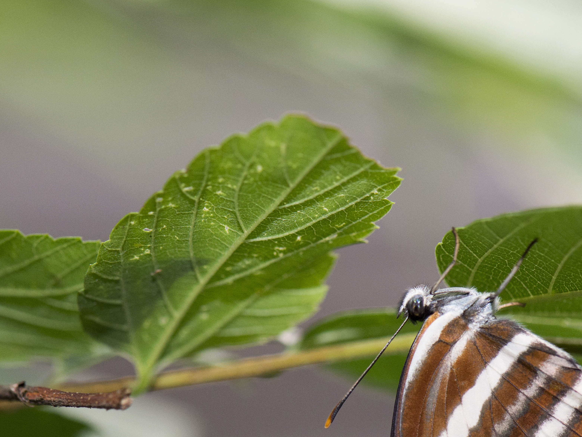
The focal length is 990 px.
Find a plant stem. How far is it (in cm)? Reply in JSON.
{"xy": [258, 366], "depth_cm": 8.5}
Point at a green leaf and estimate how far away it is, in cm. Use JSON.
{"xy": [234, 244], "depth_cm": 7.6}
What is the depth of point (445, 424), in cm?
10.0
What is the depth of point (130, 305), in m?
0.080
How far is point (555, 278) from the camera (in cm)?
7.6
